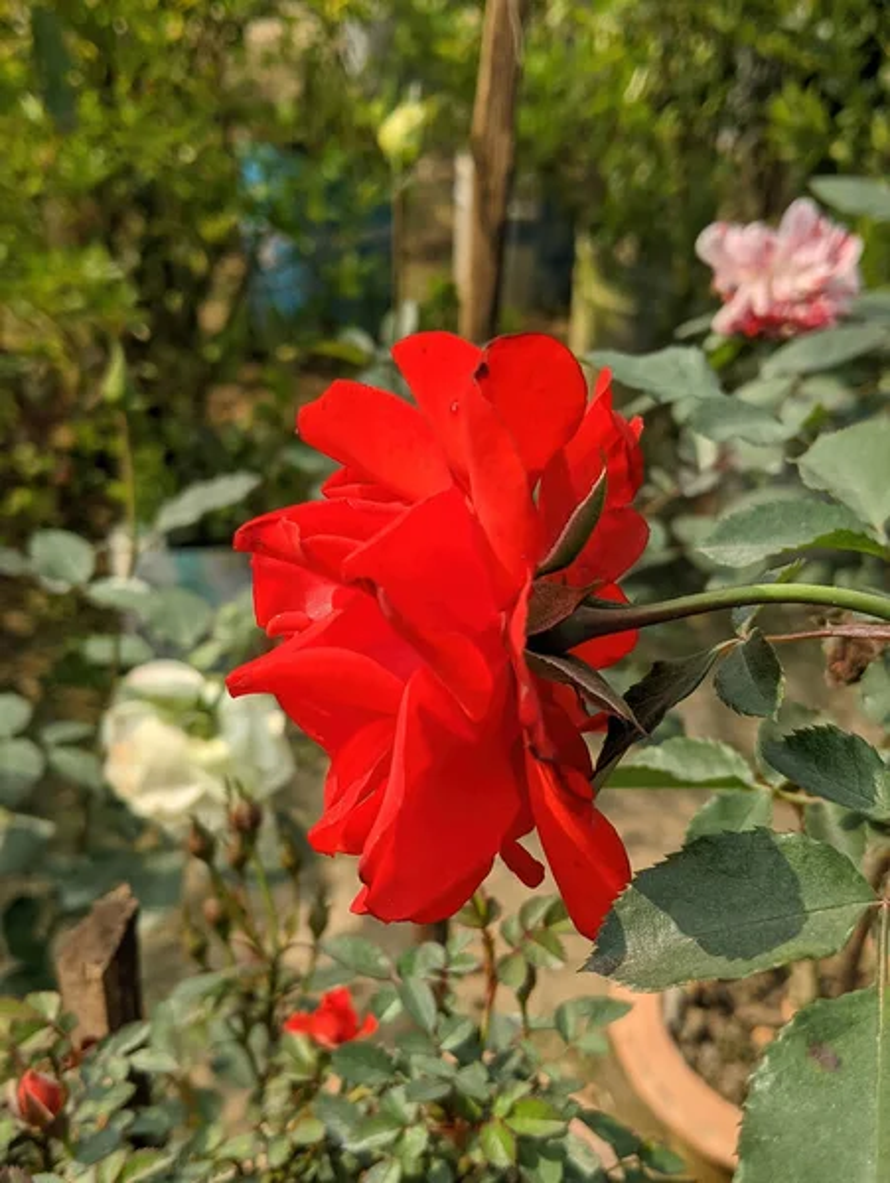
Estimate the real-world distance between the green leaf at [731, 909] and the terracotta pot at [673, 1083]. [inches] 13.7
How far away from the viewer does the green leaf at [731, 909] sit in inches? 10.6
Guess how far the terracotta pot is from the lens. [inches] 23.4
Along the viewing direction, how far away is the red rose at [448, 618] in inches? 10.5
Estimate depth: the bright red petal at [439, 807]. [inches] 10.5
